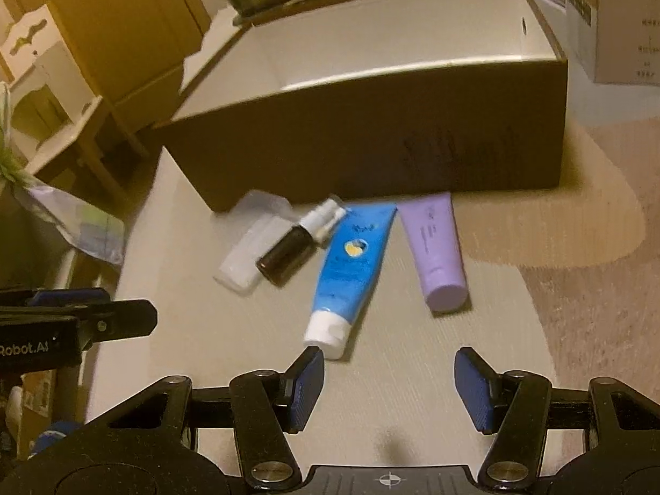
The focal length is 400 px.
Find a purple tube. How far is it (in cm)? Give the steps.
Position in the image: (436, 250)
Edge pixels: (414, 260), (460, 250)
Span in pixels = sqrt((460 - 414)^2 + (260 - 250)^2) = 47 px
True span ≈ 3.2 cm
Distance from the camera = focal length * true span / span in pixels = 400 * 3.2 / 47 = 27.2 cm
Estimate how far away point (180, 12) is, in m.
1.42
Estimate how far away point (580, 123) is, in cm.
35.0
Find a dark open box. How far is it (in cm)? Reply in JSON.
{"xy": [370, 141], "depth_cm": 29.6}
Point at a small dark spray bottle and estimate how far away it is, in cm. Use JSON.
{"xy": [298, 244], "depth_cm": 31.7}
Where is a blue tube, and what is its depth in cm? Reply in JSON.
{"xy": [349, 268], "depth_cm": 29.5}
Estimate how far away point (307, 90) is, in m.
0.26
